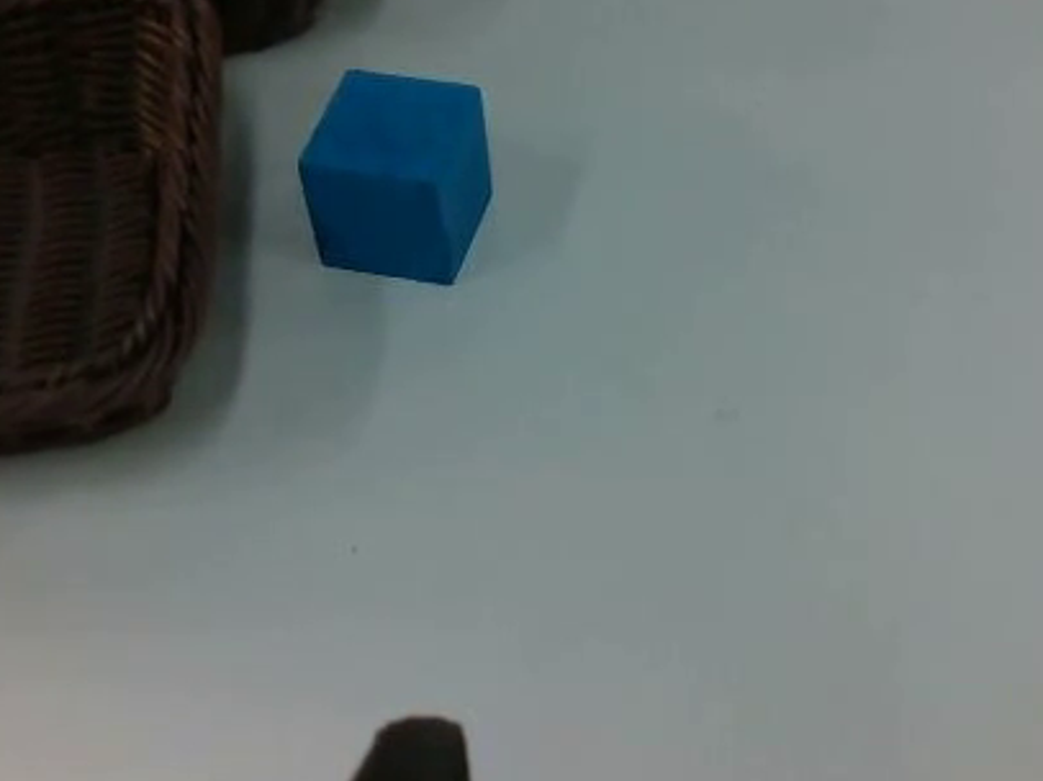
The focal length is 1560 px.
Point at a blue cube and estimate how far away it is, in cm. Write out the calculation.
Location: (396, 175)
Edge pixels: (383, 277), (408, 78)
Apparent size = sqrt((408 - 383)^2 + (277 - 78)^2) = 201 px
True size: about 6.8 cm
Depth = focal length * true size / apparent size = 1560 * 6.8 / 201 = 52.8 cm
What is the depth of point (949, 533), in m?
0.459
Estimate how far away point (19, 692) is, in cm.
44.7
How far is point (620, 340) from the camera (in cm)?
51.6
